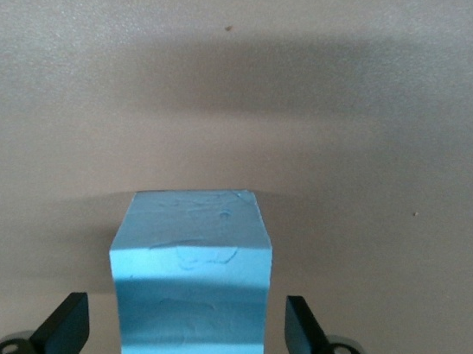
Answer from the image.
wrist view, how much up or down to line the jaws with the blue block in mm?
up: 35
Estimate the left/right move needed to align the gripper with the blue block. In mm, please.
right: 3
